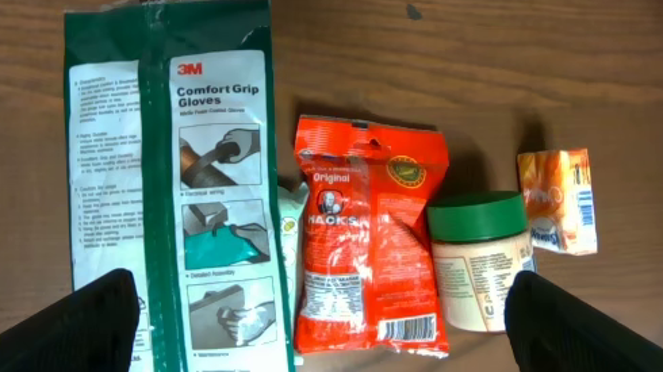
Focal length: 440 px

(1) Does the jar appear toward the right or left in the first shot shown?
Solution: right
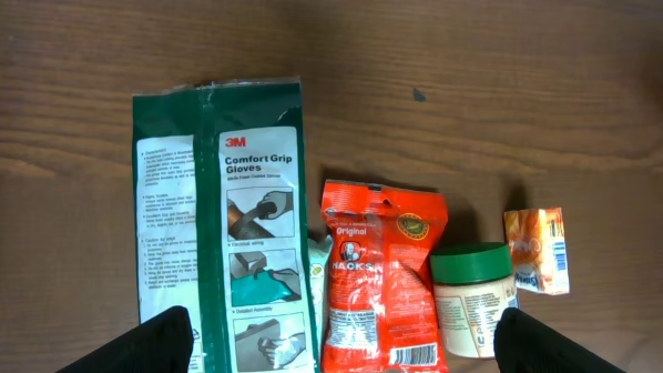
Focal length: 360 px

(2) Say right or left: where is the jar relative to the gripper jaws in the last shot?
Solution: right
